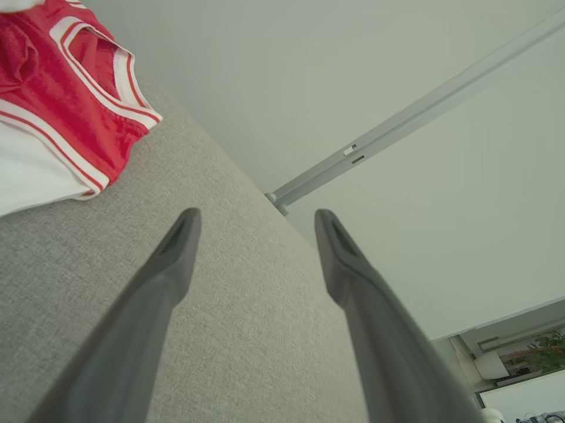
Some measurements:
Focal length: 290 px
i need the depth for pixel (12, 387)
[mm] 104 millimetres
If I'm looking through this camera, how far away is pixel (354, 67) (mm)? 614 millimetres
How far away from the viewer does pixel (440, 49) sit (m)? 0.586 metres
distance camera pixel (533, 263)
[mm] 937 millimetres
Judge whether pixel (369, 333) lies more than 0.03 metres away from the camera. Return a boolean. true
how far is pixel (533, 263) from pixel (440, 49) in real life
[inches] 29.4 inches
